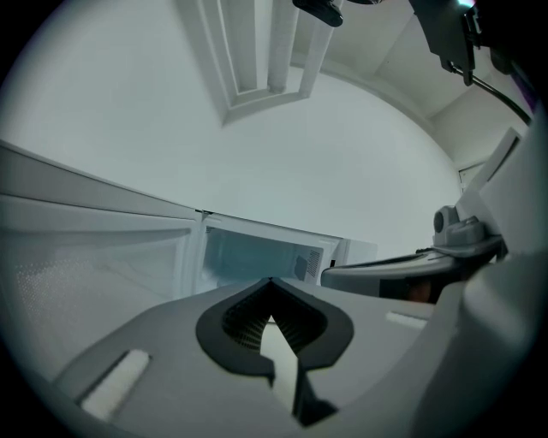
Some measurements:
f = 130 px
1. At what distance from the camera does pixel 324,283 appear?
118 millimetres.
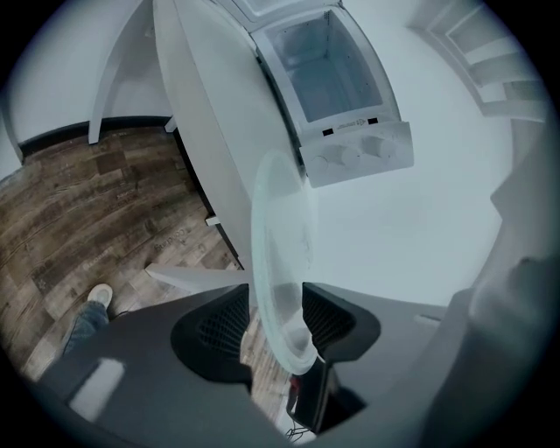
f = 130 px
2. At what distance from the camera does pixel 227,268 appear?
963 millimetres.
